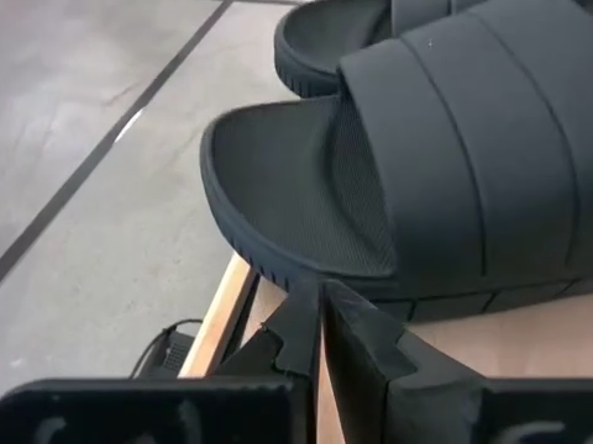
<question>Would the spot at pixel (x=135, y=222) be more than 0.67 m from the camera in this shot? Yes or no?</question>
<answer>yes</answer>
<question>Tell me whether the spot at pixel (x=143, y=27) is closer to the camera than the spot at pixel (x=78, y=315). Yes or no?</question>
<answer>no</answer>
<question>Checking: how far is the spot at pixel (x=121, y=186) from my camera right now? Answer in metres. Round it.</question>
<answer>1.6</answer>
<question>From where the camera is, is the spot at pixel (x=71, y=126) the more distant one compared to the spot at pixel (x=371, y=344)? Yes or no?</question>
<answer>yes</answer>
